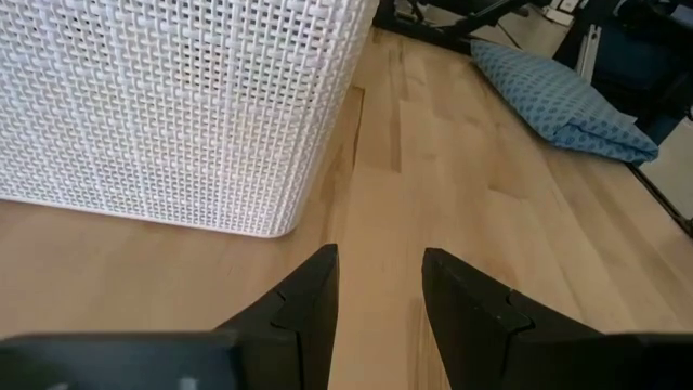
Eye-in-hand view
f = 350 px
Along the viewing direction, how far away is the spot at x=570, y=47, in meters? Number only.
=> 0.805
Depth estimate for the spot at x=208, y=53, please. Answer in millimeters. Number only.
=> 140
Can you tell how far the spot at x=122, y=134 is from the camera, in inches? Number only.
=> 6.7
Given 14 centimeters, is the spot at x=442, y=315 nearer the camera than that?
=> Yep.
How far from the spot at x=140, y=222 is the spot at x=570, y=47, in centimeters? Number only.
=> 94.8
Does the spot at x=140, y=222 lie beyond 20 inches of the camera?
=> Nope.
